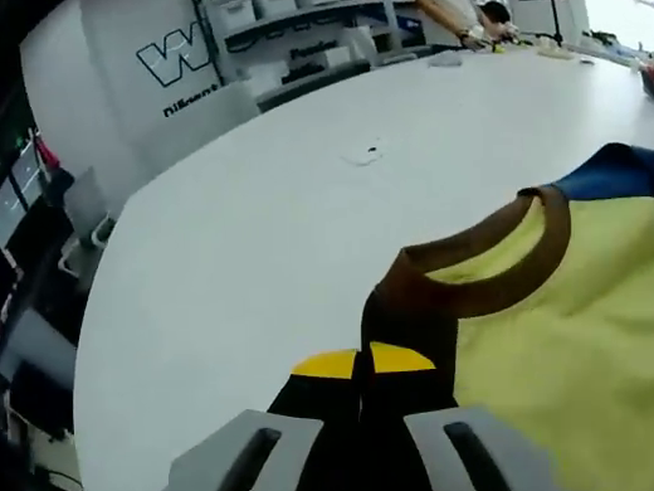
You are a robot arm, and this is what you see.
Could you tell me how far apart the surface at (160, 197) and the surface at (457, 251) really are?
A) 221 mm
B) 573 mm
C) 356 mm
B) 573 mm
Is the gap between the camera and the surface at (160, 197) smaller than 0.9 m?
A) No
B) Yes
B) Yes
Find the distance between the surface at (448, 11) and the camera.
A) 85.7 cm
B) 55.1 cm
A) 85.7 cm
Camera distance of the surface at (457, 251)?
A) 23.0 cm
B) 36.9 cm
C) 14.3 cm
C) 14.3 cm
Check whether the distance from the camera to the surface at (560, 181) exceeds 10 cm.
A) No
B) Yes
B) Yes
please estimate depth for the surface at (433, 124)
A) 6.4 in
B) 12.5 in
B) 12.5 in
